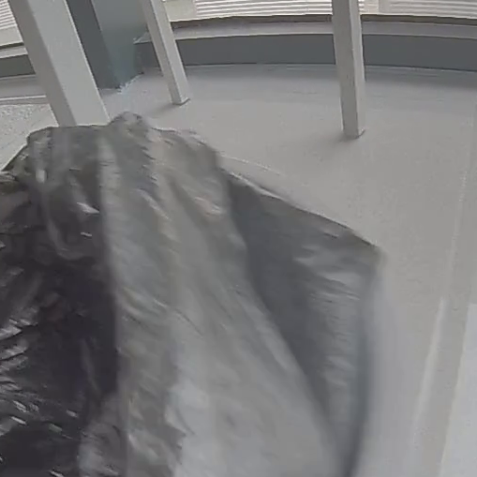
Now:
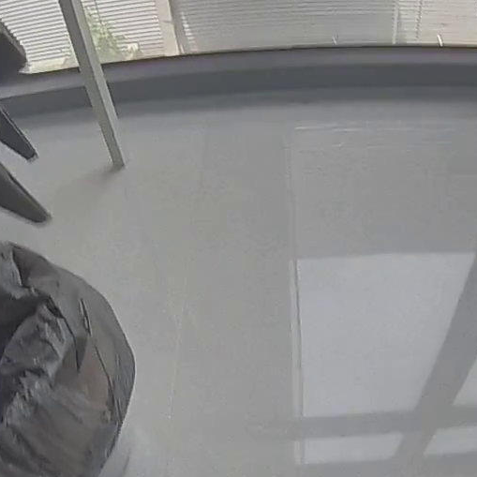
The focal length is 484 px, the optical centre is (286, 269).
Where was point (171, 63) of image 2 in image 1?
[432, 24]
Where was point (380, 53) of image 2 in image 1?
out of view
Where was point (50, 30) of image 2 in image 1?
out of view
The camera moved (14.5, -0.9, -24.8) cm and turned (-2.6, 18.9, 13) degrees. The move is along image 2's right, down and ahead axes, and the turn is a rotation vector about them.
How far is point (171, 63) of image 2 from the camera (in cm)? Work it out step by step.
In image 1: (432, 24)
Lens distortion: too large to triangulate
Depth by eye ≈ 98.0 cm
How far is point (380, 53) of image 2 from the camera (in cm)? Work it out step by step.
In image 1: out of view, so can't triangulate
Depth by eye ≈ 96.3 cm
